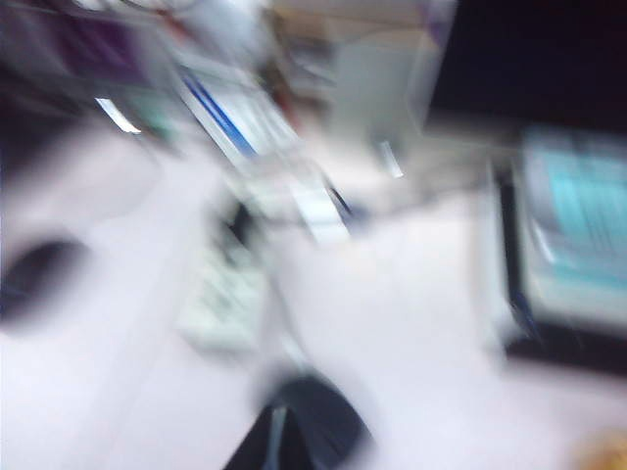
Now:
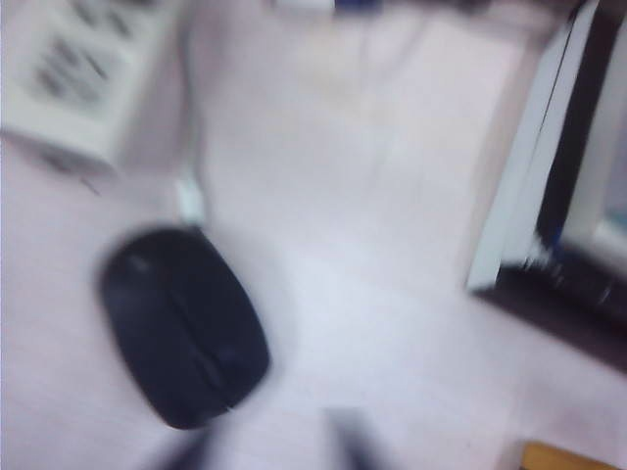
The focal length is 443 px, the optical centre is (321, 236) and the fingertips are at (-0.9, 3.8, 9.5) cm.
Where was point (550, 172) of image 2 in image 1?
[506, 270]
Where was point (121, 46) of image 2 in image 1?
[250, 291]
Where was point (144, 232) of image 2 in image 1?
[280, 386]
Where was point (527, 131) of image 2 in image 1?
[489, 260]
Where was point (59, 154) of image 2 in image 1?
[222, 349]
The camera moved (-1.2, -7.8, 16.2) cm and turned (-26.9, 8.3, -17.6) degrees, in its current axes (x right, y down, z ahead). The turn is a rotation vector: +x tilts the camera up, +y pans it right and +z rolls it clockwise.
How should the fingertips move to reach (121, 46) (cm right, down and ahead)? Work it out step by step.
Match in image 1: (250, 291)
Lens distortion: small
Corrected for the turn = (250, 291) rotated by (26.9, -8.3, 17.6) degrees = (194, 39)
Disparity in x = 194 − 121 = 73 px
Pixels from centre = 194 − 321 = -127 px
Depth = (focal length × move right − pixels from centre × move ahead) / disparity = (443 × (-1.2) − (-127) × 16.2) / 73 = (-531.6 − (-2057.4)) / 73 = 1525.8 / 73 = 20.9 cm
Right of the camera = (x − centre x) × depth / focal length = (121 − 321) × 20.9 / 443 = -9.4 cm
Down from the camera = (y − centre y) × depth / focal length = (46 − 236) × 20.9 / 443 = -9.0 cm
Offset = (right, down, depth) − fingertips = (-9.4, -9.0, 20.9) − (-0.9, 3.8, 9.5) = (-8.5, -12.8, 11.4) cm
Between the fingers? no
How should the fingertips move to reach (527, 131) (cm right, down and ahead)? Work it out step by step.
Match in image 1: (489, 260)
Lens distortion: small
Corrected for the turn = (489, 260) rotated by (26.9, -8.3, 17.6) degrees = (444, 91)
Disparity in x = 444 − 527 = -83 px
Pixels from centre = 444 − 321 = 123 px
Depth = (focal length × move right − pixels from centre × move ahead) / disparity = (443 × (-1.2) − 123 × 16.2) / (-83) = (-531.6 − 1992.6) / (-83) = -2524.2 / (-83) = 30.4 cm
Right of the camera ≈ 14.0 cm
Down from the camera ≈ -7.1 cm
Offset = (right, down, depth) − fingertips = (14.0, -7.1, 30.4) − (-0.9, 3.8, 9.5) = (14.9, -10.9, 20.9) cm
Between the fingers? no
